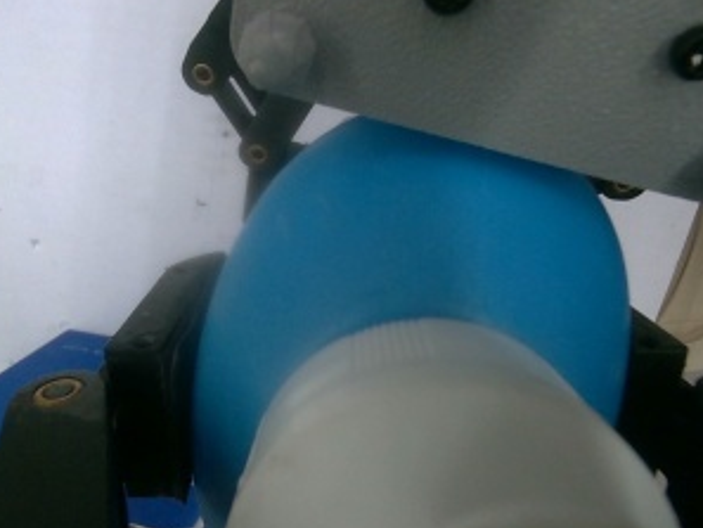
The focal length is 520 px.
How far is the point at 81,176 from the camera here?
1.042ft

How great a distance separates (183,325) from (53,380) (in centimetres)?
2.0

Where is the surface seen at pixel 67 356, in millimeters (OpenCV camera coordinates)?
(-177, 58, 308)

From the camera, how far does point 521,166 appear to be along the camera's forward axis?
71 millimetres

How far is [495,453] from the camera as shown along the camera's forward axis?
4.6 centimetres

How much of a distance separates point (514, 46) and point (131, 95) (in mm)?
304

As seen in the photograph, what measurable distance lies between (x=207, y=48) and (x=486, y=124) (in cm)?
5.9

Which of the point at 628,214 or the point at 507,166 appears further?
the point at 628,214

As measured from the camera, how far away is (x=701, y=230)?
0.370 meters

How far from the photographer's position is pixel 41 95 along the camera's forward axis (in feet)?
0.998

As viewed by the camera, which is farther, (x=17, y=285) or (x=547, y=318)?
(x=17, y=285)

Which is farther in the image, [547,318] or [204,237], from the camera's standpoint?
[204,237]

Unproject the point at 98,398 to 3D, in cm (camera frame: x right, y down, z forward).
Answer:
(-3.4, 1.8, 6.8)

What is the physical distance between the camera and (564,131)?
61mm

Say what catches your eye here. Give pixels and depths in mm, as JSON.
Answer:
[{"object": "blue shoulder", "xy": [431, 268], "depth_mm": 67}, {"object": "cap", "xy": [455, 446], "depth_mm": 46}]

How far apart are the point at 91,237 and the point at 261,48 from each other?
31.7 centimetres

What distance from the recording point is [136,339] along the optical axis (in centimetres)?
7.5

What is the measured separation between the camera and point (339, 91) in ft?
0.199
